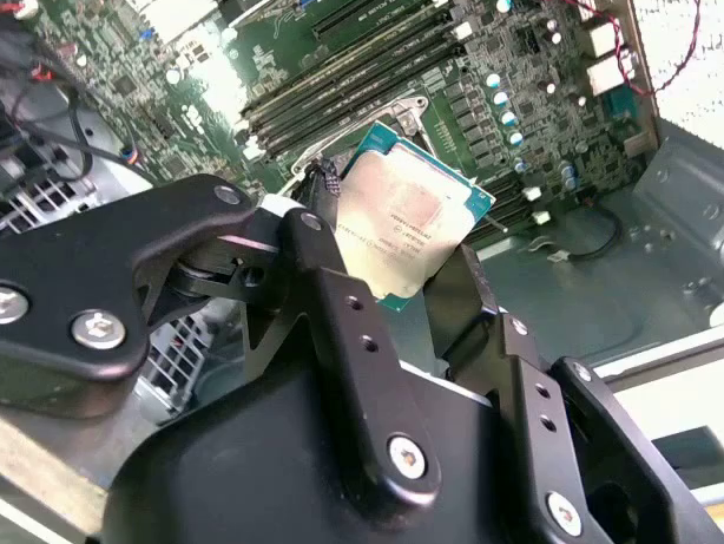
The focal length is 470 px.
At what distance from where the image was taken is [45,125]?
30.2cm

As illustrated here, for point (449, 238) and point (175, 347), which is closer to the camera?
point (449, 238)

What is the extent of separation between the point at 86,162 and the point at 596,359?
0.332 m

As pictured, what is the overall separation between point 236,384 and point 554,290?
0.256 metres

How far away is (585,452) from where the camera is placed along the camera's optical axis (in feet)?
0.347

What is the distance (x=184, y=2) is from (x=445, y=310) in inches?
9.45

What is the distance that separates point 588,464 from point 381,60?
251 millimetres

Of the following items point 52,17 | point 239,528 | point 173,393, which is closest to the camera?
point 239,528

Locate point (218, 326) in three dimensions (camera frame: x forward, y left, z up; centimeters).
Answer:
(42.5, 13.1, -4.9)

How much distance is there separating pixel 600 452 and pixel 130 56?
0.322 m

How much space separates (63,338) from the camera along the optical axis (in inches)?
2.35

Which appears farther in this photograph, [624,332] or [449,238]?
[624,332]

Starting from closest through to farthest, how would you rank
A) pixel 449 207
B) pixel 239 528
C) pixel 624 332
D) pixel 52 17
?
pixel 239 528 < pixel 449 207 < pixel 624 332 < pixel 52 17

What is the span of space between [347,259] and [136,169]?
0.230m

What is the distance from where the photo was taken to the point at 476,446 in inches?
3.29

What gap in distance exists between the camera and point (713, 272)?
0.210m

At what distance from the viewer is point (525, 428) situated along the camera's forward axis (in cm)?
8.4

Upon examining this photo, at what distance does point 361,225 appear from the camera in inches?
5.94

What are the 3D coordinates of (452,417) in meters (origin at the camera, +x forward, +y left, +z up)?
(0.087, -0.017, -0.027)

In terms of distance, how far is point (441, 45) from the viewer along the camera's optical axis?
10.95 inches

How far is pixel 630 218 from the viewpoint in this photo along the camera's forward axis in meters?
0.296

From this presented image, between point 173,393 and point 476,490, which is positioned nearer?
point 476,490

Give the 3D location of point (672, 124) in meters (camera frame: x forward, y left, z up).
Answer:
(0.251, -0.169, 0.080)
